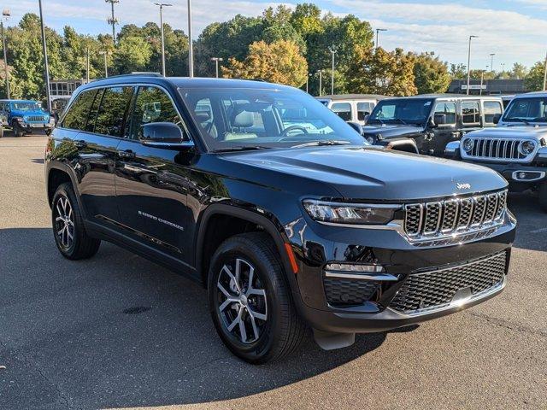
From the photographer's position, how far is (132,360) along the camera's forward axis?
3576 millimetres

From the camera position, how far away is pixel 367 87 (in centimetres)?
4344

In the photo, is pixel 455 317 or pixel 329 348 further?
pixel 455 317

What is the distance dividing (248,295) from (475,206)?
1516 millimetres

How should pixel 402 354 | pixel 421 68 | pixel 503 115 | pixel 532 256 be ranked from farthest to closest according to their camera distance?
pixel 421 68, pixel 503 115, pixel 532 256, pixel 402 354

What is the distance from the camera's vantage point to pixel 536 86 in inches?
2933

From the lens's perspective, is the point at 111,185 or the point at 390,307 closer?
the point at 390,307

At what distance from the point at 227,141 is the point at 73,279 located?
232 cm

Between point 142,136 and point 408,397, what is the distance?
2.82 meters

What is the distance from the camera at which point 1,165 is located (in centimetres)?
1497

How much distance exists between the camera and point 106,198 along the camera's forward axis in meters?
4.97

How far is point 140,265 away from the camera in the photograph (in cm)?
569

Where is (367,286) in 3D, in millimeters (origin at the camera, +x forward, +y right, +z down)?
(2988, 513, 448)

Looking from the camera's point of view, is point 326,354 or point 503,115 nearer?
point 326,354

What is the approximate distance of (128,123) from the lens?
473cm

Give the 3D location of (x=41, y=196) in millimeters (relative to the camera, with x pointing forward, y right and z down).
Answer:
(9961, -4242, -164)

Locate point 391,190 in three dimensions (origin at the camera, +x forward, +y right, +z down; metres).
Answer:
(3.01, 0.65, -0.08)

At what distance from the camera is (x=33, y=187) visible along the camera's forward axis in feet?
36.1

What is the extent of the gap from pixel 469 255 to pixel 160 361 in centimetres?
207

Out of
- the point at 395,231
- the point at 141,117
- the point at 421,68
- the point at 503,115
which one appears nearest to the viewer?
the point at 395,231

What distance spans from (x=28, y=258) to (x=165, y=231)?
2.58 m

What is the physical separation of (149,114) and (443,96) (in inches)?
363

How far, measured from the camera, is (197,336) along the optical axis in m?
3.95
